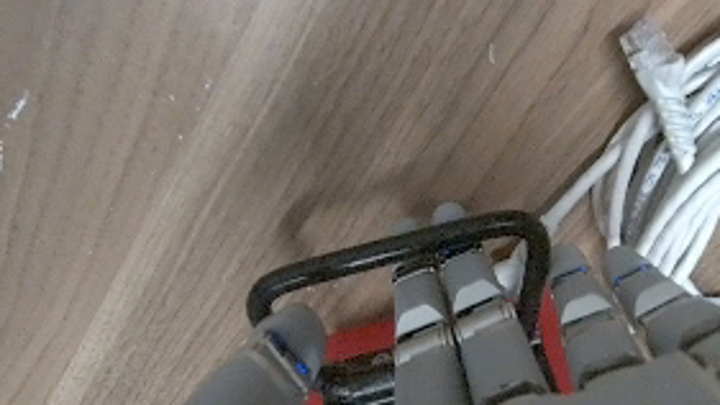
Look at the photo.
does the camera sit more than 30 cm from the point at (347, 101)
nope

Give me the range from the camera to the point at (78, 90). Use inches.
The depth is 7.9 in.

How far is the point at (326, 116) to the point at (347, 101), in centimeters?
approx 0.9 cm

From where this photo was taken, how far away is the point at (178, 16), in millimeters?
I'd estimate 189 mm.

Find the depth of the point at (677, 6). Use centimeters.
Close to 18.4 cm.

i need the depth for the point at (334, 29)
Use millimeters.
I'd say 190 mm.

